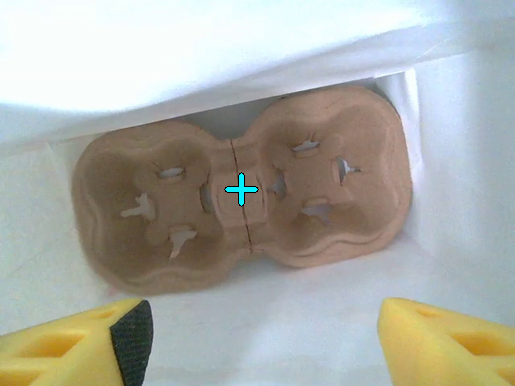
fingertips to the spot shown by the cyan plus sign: 11 centimeters
